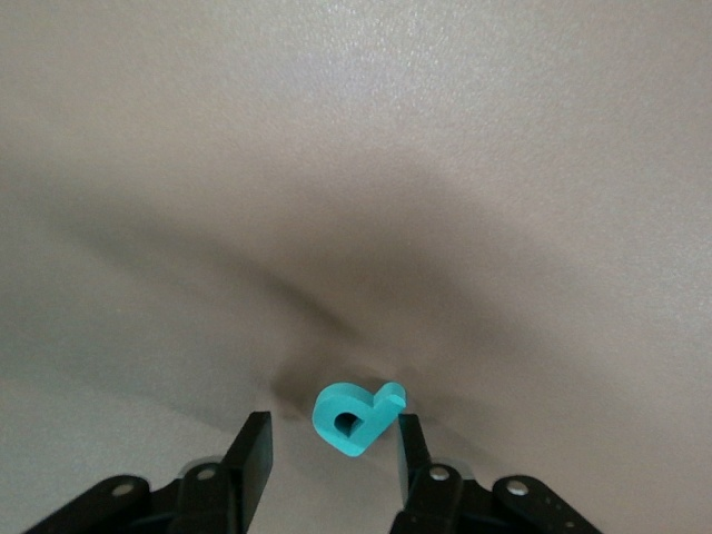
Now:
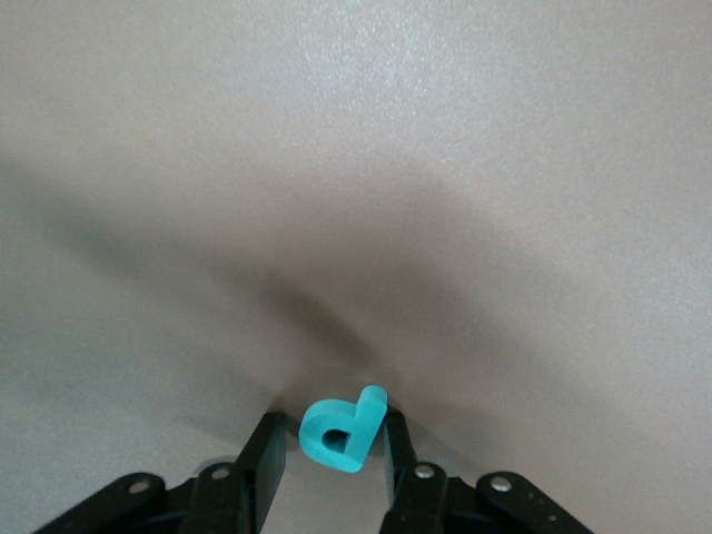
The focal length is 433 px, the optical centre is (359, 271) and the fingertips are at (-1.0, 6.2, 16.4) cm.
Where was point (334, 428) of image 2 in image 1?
[345, 408]
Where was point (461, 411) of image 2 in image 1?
[469, 402]
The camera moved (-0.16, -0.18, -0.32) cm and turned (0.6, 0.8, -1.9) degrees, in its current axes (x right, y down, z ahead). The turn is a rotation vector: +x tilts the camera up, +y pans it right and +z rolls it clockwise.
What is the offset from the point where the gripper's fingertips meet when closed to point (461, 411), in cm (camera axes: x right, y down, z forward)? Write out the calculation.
In image 1: (469, 402)
Lens distortion: small
Corrected for the turn = (469, 402) rotated by (-0.6, -0.8, 1.9) degrees = (458, 410)
Shift in x = 458 − 461 = -3 px, too small to triangulate
Depth ≈ 15.0 cm
Right of the camera = (x − centre x) × depth ÷ focal length = (461 − 359) × 15.0 ÷ 433 = 3.5 cm
Down from the camera = (y − centre y) × depth ÷ focal length = (411 − 271) × 15.0 ÷ 433 = 4.8 cm
Offset = (right, down, depth) − fingertips = (3.5, 4.8, 15.0) − (-1.0, 6.2, 16.4) = (4.5, -1.4, -1.4) cm
Between the fingers? maybe
